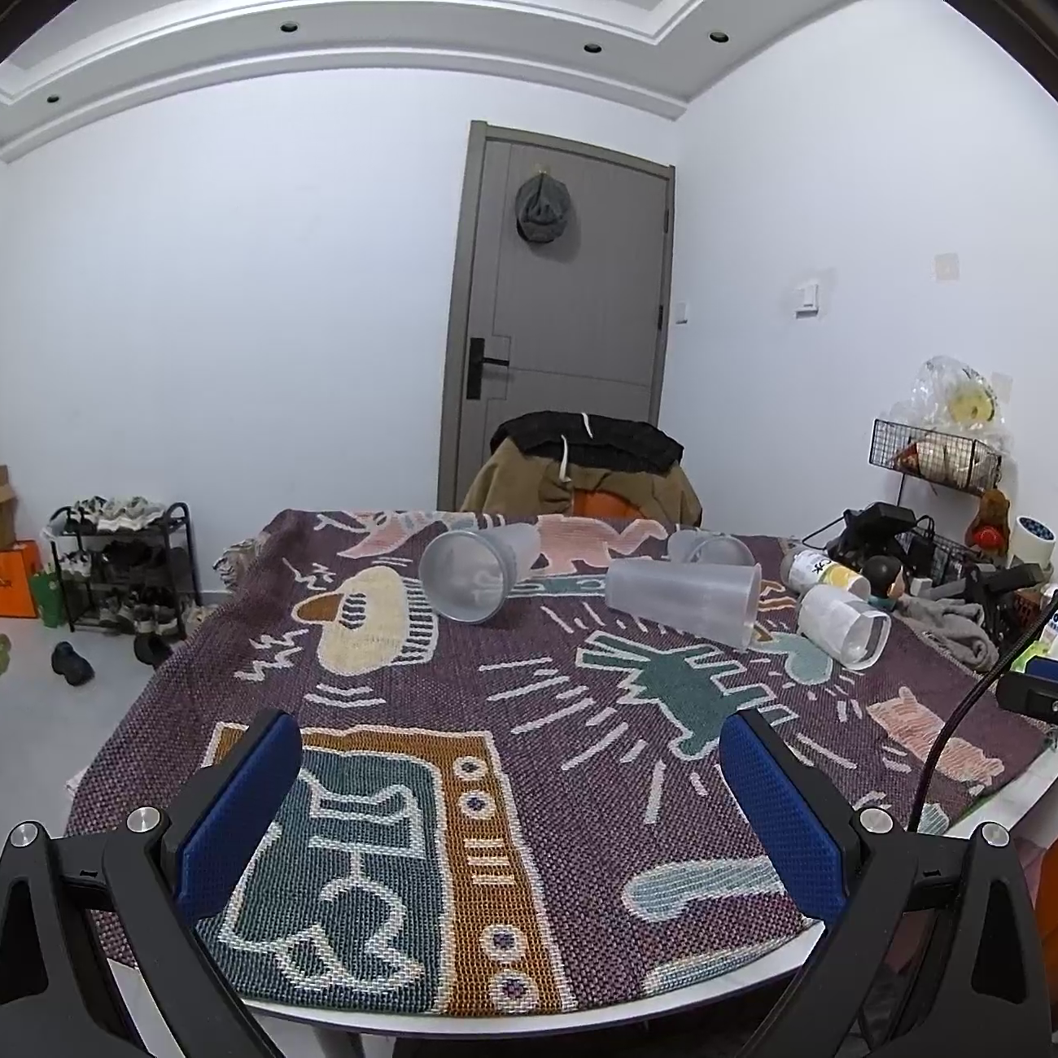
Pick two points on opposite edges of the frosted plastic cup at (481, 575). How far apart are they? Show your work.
Real span: about 8.2 cm
Edge pixels: (476, 529), (486, 619)
Span in pixels = sqrt((486 - 476)^2 + (619 - 529)^2) = 91 px
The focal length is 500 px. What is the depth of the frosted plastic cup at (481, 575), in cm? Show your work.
Depth = focal length * real span / span in pixels = 500 * 8.2 / 91 = 45.1 cm
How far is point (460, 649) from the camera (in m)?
0.42
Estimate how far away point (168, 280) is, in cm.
136.5
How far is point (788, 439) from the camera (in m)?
1.24
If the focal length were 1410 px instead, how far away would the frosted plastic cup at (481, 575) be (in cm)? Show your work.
Depth = focal length * real span / span in pixels = 1410 * 8.2 / 91 = 127.1 cm
